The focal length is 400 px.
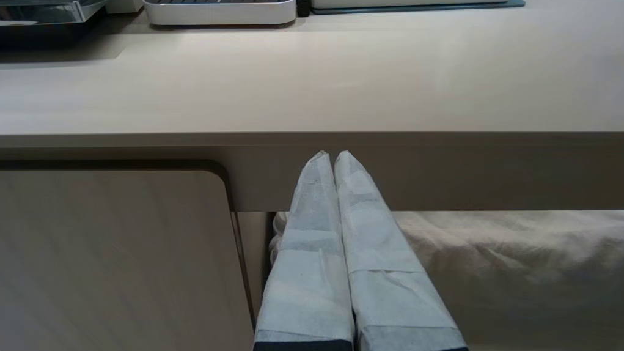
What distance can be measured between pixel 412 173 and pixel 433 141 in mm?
39

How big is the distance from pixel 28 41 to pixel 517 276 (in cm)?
76.0

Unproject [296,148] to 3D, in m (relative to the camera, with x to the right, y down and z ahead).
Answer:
(-0.014, -0.023, 0.340)

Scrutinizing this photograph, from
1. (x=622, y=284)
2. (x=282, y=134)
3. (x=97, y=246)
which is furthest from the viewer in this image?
(x=622, y=284)

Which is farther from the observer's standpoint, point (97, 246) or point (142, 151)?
point (97, 246)

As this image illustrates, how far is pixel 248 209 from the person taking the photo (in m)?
0.399

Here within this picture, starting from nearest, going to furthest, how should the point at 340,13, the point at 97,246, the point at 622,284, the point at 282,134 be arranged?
the point at 282,134 < the point at 97,246 < the point at 340,13 < the point at 622,284

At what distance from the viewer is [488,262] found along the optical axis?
0.647m

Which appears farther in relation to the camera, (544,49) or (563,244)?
(563,244)

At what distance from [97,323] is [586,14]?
0.779 metres

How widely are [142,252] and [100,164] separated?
0.394 feet

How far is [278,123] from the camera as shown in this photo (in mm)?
340

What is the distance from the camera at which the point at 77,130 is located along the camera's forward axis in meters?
0.332

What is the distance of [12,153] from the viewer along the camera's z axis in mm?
346

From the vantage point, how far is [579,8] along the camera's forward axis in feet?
1.809

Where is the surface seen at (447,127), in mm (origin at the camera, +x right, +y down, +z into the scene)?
(113, -40, 337)

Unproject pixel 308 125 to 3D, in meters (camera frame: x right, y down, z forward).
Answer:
(-0.003, -0.043, 0.337)

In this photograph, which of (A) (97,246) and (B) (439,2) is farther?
(B) (439,2)

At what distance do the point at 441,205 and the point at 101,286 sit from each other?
15.97 inches

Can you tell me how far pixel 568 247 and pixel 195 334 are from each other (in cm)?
59.5

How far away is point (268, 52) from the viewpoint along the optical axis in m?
0.444

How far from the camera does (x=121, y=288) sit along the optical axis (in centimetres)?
47.2

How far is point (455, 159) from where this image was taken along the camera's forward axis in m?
0.352
